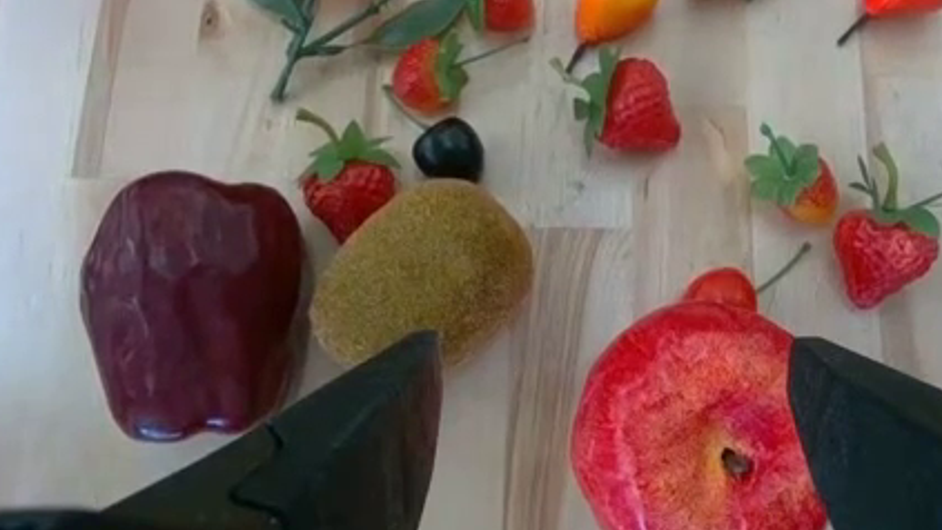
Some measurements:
Which way should the dark red apple located at (687, 450) slide to reach the nearer side edge of the photo, left or right?
=> Right.
Seen from the camera, does reaching the dark maroon apple located at (192, 272) from its right put the hand between the dark cherry located at (448, 154) and the dark maroon apple located at (192, 272)?
=> Yes.
To drag a selection box from the center of the dark cherry located at (448, 154) to the center of the dark maroon apple located at (192, 272) in top-origin pixel coordinates, would the y displacement be positive or negative?
=> Positive.
Reading this image like a line of Arabic text, which would you reach first, the dark red apple located at (687, 450) or the dark cherry located at (448, 154)?
=> The dark red apple.
If I stand where the camera is, which way do I move my hand to go from the dark maroon apple located at (192, 272) to the brown kiwi located at (428, 268), left or right?
=> Right.
